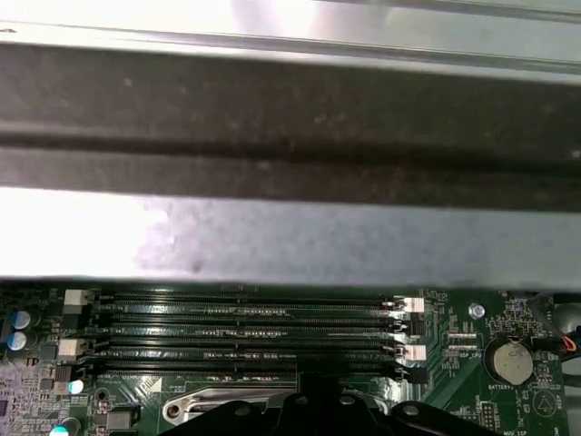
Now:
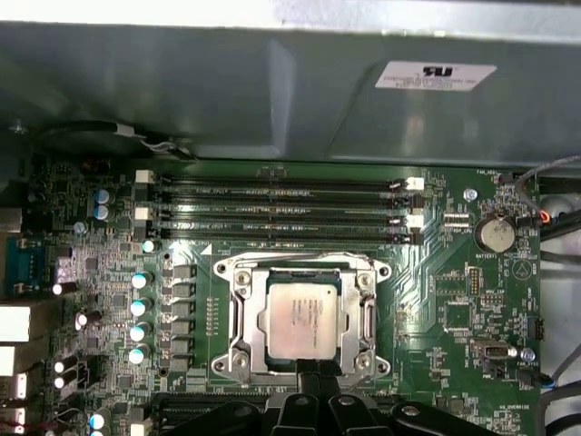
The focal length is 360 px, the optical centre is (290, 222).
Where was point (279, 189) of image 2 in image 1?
[248, 307]
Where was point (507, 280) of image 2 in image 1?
[529, 417]
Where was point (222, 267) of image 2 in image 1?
[174, 409]
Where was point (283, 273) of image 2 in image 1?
hidden
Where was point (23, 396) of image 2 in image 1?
out of view
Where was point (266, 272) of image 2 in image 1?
hidden
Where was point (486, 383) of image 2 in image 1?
out of view
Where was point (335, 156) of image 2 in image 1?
hidden
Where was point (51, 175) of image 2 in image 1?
out of view
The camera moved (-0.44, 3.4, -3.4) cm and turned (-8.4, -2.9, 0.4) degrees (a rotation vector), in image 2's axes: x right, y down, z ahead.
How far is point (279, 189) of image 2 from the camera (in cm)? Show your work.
In image 1: (248, 307)
Lens distortion: small
Without the rotation = (248, 307) rotated by (8.4, 2.9, -0.4) degrees = (268, 253)
Shift in y = 253 − 189 = 64 px
Pixels from centre = 253 − 222 = 31 px
Depth = (focal length × move down − pixels from centre × move ahead) / shift = (360 × 3.4 − 31 × (-3.4)) / 64 = (1224 − (-105.4)) / 64 = 1329.4 / 64 = 20.8 cm
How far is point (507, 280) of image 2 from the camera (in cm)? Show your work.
In image 1: (529, 417)
Lens distortion: small
Without the rotation = (529, 417) rotated by (8.4, 2.9, -0.4) degrees = (540, 357)
Shift in y = 357 − 280 = 77 px
Pixels from centre = 357 − 222 = 135 px
Depth = (focal length × move down − pixels from centre × move ahead) / shift = (360 × 3.4 − 135 × (-3.4)) / 77 = (1224 − (-459)) / 77 = 1683 / 77 = 21.9 cm
